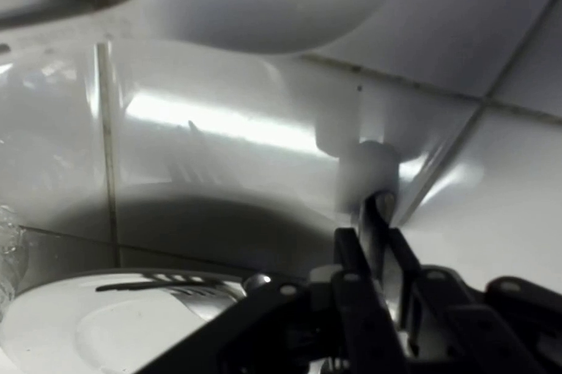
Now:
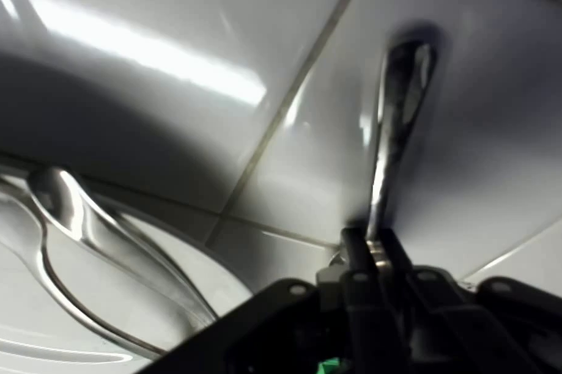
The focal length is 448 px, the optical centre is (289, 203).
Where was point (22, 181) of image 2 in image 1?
[238, 284]
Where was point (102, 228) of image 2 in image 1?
hidden
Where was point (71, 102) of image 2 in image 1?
[254, 225]
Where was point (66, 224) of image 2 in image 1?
hidden
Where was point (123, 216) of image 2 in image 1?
hidden
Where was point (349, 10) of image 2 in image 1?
[454, 156]
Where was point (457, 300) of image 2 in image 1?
on the gripper
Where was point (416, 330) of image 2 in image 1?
on the gripper
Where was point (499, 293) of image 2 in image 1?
on the gripper
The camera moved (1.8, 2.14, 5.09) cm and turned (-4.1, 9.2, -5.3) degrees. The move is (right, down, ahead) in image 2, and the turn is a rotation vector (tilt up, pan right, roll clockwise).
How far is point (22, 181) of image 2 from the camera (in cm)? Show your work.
Same point in image 1: (238, 284)
Lens distortion: small
Corrected for the turn = (238, 284) rotated by (4.1, -9.2, 5.3) degrees = (158, 245)
Parallax in x = 158 - 22 = 136 px
Pixels from centre = 158 - 289 = -131 px
Depth = (focal length × move right - pixels from centre × move ahead) / parallax = (448 × 1.8 - (-131) × 5.09) / 136 = (806.4 - (-666.79)) / 136 = 1473.19 / 136 = 10.8 cm
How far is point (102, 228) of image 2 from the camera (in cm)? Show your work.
Same point in image 1: hidden, so can't triangulate
Estimated depth ≈ 11.7 cm
